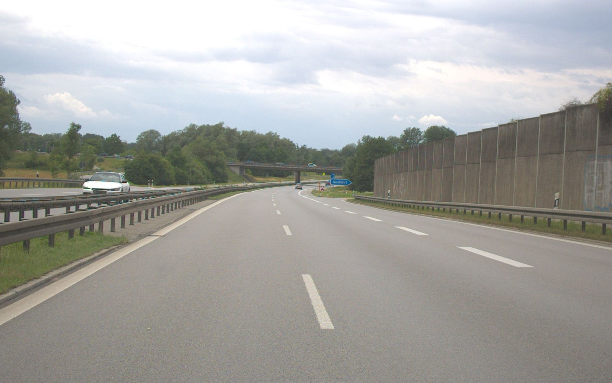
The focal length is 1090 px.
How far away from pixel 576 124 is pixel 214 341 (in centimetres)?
3264

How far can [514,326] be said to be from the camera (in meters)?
11.7

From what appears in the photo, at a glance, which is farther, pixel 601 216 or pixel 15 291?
pixel 601 216

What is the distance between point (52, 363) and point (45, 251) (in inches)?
370

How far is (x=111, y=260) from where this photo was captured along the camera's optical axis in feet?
63.4

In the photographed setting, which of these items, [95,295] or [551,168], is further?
[551,168]

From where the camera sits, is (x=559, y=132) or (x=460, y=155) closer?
(x=559, y=132)

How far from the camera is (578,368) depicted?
9045mm

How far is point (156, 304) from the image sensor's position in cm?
1317

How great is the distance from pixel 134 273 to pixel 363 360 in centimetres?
849

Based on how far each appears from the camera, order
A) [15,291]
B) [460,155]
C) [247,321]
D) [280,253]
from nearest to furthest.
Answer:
[247,321]
[15,291]
[280,253]
[460,155]

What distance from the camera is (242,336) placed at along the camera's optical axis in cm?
1071

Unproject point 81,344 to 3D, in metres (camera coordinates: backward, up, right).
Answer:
(-9.90, -1.41, -2.02)

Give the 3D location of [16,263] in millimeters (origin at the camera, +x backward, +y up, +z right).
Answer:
(-15758, -1080, -4147)

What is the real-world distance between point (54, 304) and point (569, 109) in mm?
30125

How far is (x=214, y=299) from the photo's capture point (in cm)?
1387

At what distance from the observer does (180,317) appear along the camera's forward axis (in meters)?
12.0

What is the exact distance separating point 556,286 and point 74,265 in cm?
746

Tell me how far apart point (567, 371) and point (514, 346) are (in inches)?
53.7

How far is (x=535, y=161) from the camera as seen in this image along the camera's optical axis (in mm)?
46968

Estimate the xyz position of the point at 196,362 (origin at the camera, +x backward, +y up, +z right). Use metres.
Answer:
(-9.10, -1.45, -0.89)

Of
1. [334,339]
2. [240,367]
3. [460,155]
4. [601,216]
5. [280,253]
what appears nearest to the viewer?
[240,367]

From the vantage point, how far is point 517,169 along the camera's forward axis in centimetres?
5011
